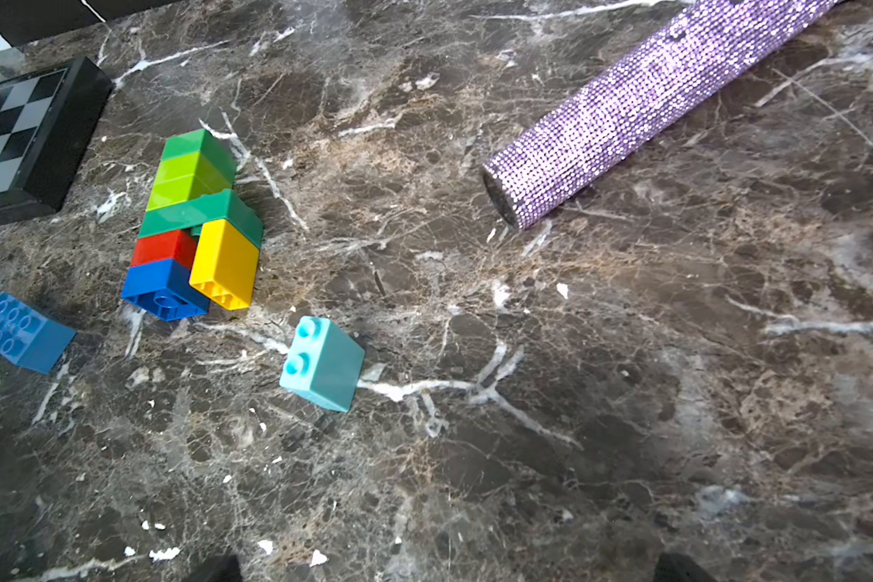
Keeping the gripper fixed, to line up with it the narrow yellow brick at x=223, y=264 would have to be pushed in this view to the right.
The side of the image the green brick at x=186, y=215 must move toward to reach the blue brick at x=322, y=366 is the right.
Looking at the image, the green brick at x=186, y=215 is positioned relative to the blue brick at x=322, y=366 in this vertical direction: up.
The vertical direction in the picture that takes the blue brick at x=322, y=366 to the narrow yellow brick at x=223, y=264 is up.
